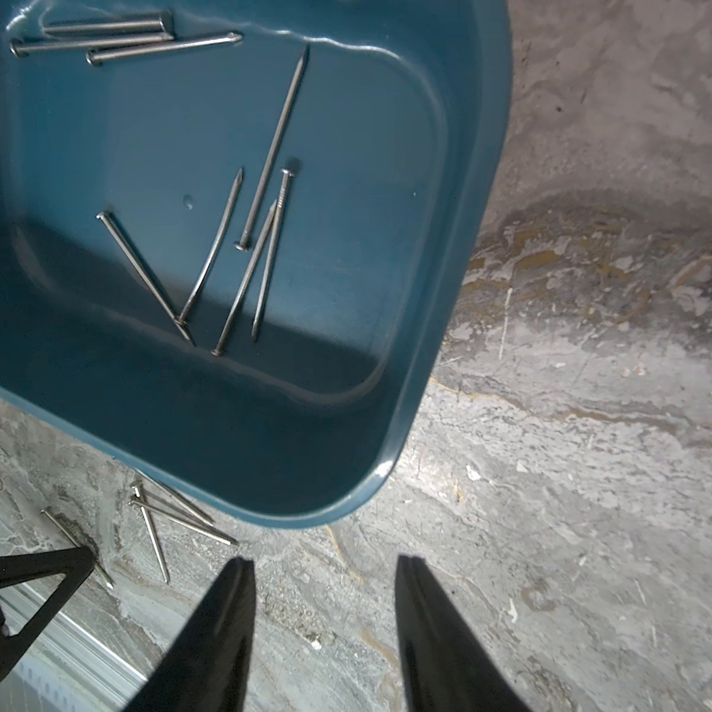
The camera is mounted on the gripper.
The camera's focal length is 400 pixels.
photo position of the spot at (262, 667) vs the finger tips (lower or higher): lower
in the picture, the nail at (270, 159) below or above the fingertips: above
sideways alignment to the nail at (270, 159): left by 1.1in
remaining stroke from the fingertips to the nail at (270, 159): 4.8in
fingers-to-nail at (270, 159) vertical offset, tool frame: up by 3.2in
